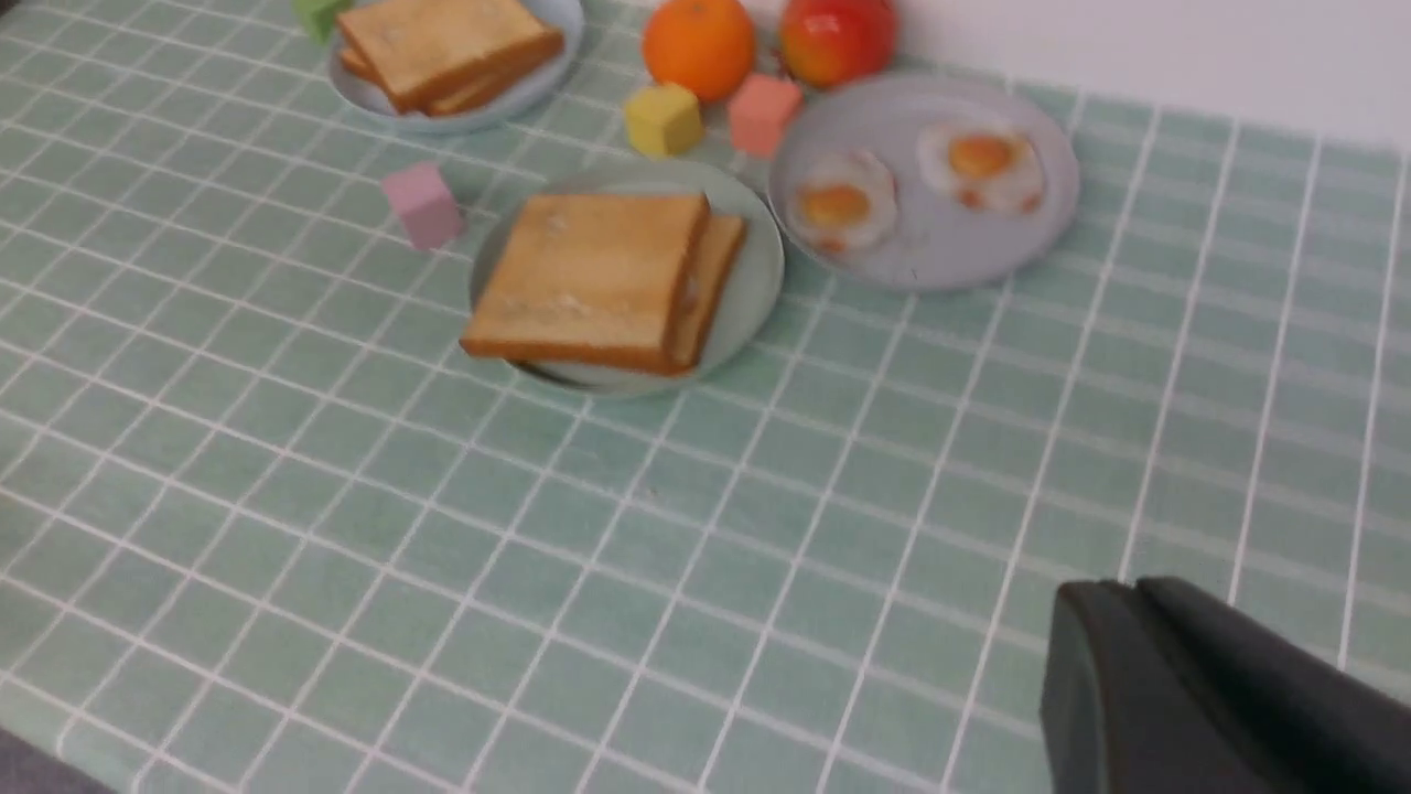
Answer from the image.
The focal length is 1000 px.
Can you estimate how wide the plate at (952,249) actually is (centimetres)? A rough figure will do. Format: JSON

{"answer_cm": 18}

Do you know how wide the fried egg at (977,158) is (centimetres)? A rough figure will do. Format: JSON

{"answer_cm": 8}

